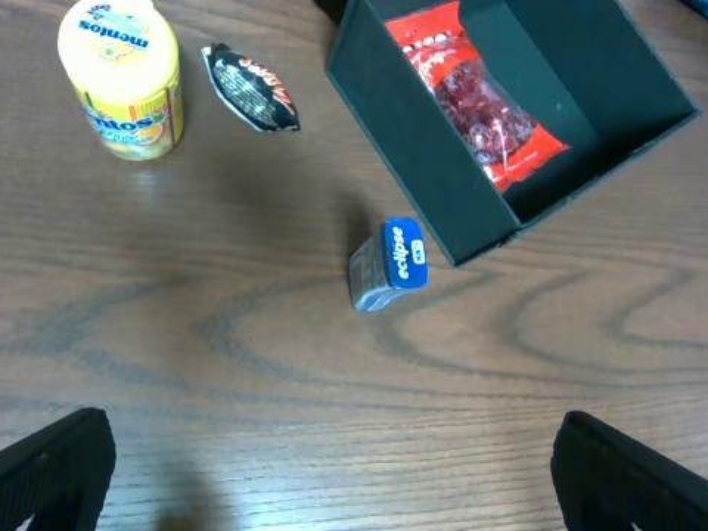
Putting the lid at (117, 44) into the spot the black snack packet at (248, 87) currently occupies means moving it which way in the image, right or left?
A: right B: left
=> A
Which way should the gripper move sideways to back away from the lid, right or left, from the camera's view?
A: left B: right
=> B
